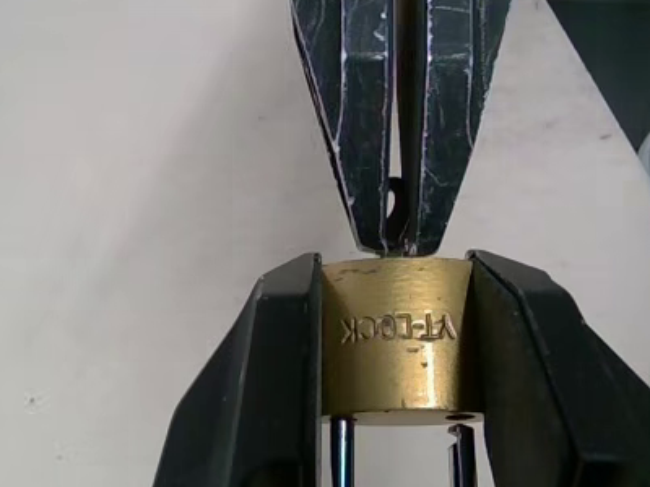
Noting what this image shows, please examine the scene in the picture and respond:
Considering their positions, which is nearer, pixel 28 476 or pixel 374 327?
pixel 374 327

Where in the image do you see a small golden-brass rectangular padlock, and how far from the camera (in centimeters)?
(395, 336), 8.6 centimeters

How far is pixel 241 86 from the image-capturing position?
0.312 m

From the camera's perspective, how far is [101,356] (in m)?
0.244

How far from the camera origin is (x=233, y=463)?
62mm

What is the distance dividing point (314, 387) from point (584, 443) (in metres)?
0.028

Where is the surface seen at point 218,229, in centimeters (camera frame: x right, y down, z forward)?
(-4.5, -0.5, 27.0)

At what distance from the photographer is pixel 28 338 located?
0.251 meters

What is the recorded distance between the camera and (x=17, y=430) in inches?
9.14

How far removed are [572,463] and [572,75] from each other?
0.274 metres

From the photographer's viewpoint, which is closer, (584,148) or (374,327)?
(374,327)

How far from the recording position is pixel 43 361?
0.806ft

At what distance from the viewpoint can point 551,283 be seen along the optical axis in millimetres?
81

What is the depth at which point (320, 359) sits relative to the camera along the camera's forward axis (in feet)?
0.290

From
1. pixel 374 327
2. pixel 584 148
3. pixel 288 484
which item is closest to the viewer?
pixel 288 484

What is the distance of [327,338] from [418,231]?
0.020m

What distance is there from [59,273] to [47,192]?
0.148 ft

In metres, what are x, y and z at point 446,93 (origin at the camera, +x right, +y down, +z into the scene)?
(0.017, -0.021, 0.089)
